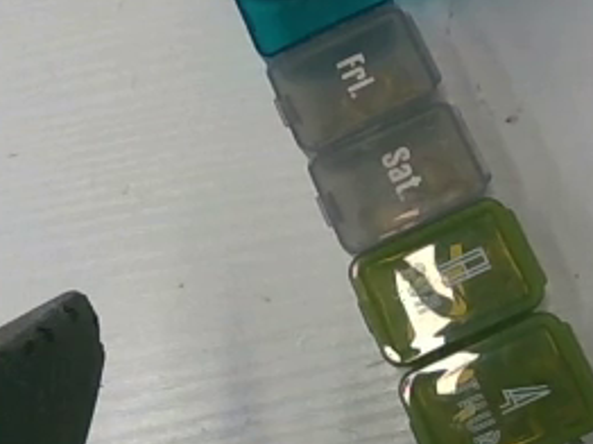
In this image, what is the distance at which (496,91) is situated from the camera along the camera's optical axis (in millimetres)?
233

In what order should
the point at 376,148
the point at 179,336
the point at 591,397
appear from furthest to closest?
1. the point at 179,336
2. the point at 376,148
3. the point at 591,397

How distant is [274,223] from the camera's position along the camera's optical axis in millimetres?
239

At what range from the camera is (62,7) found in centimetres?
27.1

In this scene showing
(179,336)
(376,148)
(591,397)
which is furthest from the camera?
(179,336)

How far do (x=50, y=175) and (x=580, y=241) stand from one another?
5.84 inches

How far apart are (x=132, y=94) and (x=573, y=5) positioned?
5.00 inches

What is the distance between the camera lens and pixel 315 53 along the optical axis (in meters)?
0.223

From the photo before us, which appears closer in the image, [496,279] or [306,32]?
[496,279]

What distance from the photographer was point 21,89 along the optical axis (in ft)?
0.877

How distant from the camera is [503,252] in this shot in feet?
0.651

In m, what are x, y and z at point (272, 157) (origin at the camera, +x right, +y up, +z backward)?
(-0.006, 0.018, -0.243)

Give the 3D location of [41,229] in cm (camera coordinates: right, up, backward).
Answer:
(-7.1, -0.2, -25.4)

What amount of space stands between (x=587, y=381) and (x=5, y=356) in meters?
0.125

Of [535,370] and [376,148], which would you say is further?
[376,148]

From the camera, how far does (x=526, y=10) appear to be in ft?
0.779

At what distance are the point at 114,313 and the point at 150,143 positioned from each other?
4.9cm

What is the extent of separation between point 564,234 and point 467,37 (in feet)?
0.201

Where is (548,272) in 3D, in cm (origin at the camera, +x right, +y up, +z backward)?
(6.4, -1.3, -21.9)

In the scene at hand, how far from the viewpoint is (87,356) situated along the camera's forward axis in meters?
0.147

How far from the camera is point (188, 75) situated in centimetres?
25.6
